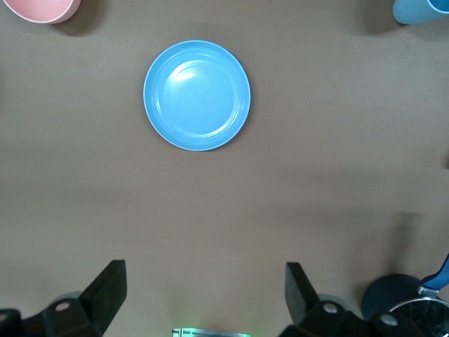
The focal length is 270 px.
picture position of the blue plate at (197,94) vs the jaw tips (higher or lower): higher
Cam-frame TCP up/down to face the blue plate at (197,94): up
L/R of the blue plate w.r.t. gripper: left
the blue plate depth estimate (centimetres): 51.7
